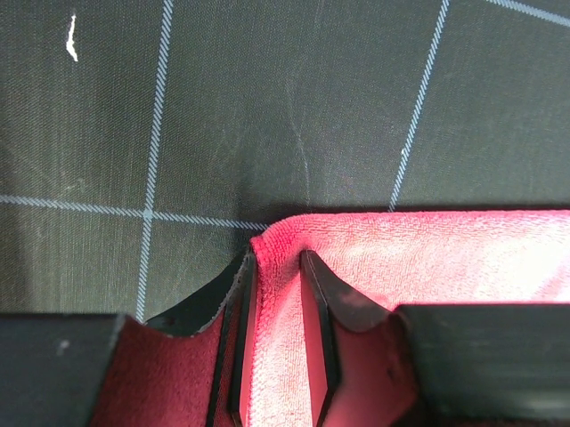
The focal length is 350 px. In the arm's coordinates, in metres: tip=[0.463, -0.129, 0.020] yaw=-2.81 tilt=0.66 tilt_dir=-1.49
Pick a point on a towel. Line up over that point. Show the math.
Towel: at (422, 257)
Spot straight below the gripper: (278, 258)
Offset right in the image ≈ 0.069 m
Offset up in the image ≈ -0.005 m
Image right, in the arm's axes = (cos(yaw), sin(yaw)) = (cos(-2.81), sin(-2.81)) = (-0.946, -0.326)
Image up, in the arm's axes = (-sin(yaw), cos(yaw)) = (0.326, -0.946)
Move = offset right × image right + offset up × image up = 0.069 × (-0.946, -0.326) + (-0.005) × (0.326, -0.946) = (-0.067, -0.018) m
New position = tip + move = (0.463, -0.129) + (-0.067, -0.018) = (0.396, -0.147) m
Distance to move = √((-0.067)² + (-0.018)²) = 0.069 m
Lined up already (within 0.02 m)? 0.069 ≥ 0.02, so no
